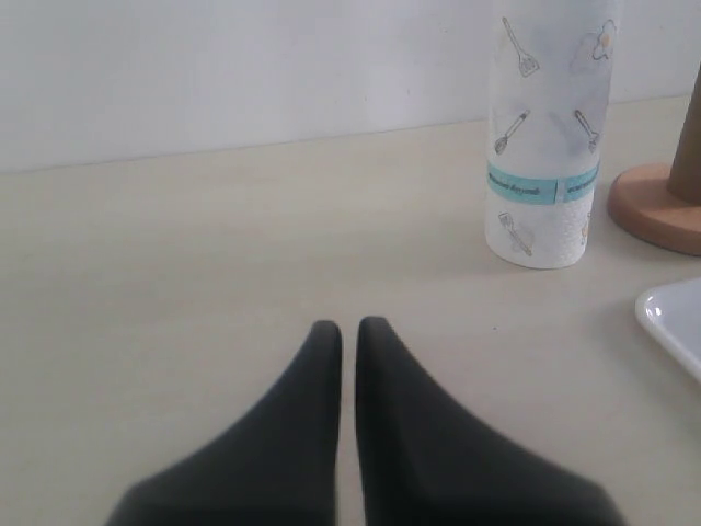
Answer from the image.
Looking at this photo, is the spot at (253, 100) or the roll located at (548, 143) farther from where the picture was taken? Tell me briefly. The spot at (253, 100) is more distant.
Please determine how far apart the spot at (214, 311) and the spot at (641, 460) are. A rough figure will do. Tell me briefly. roughly 286mm
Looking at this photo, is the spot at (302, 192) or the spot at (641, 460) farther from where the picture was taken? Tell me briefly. The spot at (302, 192) is the more distant one.
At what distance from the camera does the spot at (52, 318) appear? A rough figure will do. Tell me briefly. I'd say 411mm.
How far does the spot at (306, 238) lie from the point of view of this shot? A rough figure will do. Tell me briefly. Depth: 481mm.
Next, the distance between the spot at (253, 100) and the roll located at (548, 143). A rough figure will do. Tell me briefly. 374mm
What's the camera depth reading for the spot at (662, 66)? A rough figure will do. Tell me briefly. Its depth is about 678mm.
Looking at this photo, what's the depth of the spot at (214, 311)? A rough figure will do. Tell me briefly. 404mm or so.
